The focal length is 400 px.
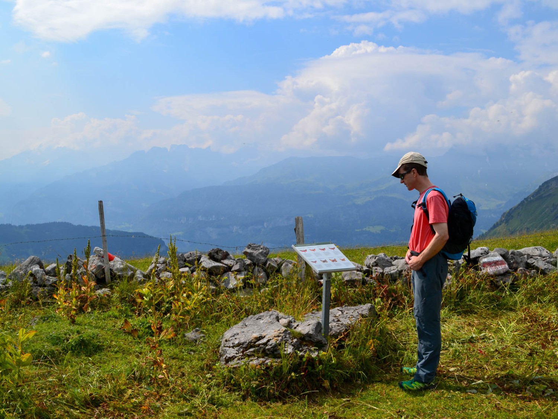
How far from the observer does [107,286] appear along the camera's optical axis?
9.83m

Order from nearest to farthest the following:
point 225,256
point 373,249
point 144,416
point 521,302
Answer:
point 144,416 < point 521,302 < point 225,256 < point 373,249

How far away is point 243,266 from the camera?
9281 millimetres

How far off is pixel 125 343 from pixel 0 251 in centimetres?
673

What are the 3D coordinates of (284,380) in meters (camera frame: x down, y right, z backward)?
(2.21, 0.07, -5.14)

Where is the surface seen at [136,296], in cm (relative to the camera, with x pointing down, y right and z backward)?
(180, -295, -823)

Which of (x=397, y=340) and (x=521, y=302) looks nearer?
(x=397, y=340)

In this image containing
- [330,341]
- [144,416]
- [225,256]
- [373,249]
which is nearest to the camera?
[144,416]

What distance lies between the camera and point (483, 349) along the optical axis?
20.8 ft

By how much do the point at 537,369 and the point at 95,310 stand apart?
25.5ft

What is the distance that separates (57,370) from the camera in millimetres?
5422

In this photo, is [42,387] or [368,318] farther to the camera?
[368,318]

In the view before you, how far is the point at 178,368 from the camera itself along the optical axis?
568 cm

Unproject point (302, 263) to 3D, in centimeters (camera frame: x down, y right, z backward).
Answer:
(119, 51, -868)

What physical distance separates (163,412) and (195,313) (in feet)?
8.55

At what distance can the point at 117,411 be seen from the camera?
467cm

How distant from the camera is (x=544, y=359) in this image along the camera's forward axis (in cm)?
584

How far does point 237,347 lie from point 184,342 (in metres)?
1.38

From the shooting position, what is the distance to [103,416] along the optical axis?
461cm

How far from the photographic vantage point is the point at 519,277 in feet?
29.3

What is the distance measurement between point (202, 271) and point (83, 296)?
2.46 meters

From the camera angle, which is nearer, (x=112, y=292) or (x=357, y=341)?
(x=357, y=341)

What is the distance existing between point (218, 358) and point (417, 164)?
12.7 feet
